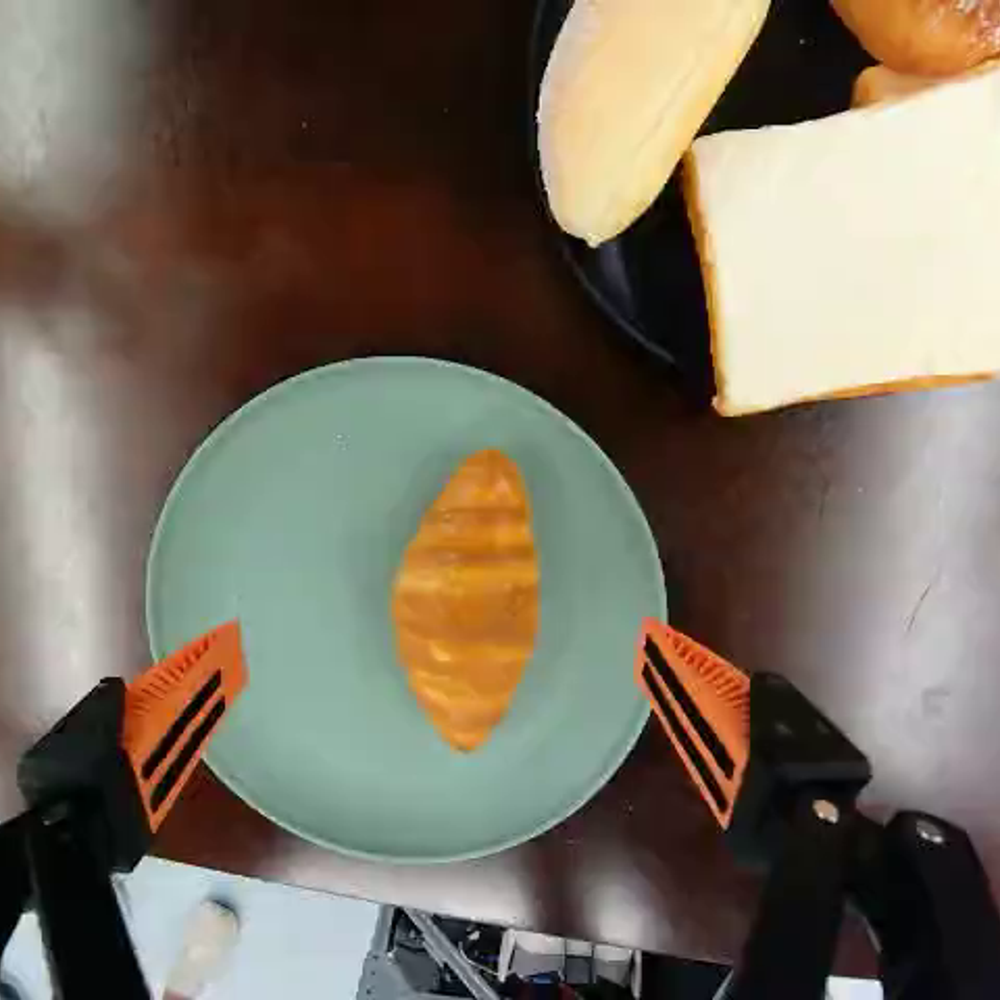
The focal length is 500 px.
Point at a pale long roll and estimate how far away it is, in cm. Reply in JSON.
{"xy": [636, 103], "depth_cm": 16.9}
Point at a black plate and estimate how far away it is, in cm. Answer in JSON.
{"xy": [640, 269], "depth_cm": 22.1}
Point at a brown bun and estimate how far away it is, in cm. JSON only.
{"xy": [948, 28], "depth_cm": 15.6}
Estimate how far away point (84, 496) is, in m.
0.270
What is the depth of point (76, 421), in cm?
26.4
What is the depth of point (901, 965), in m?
0.090
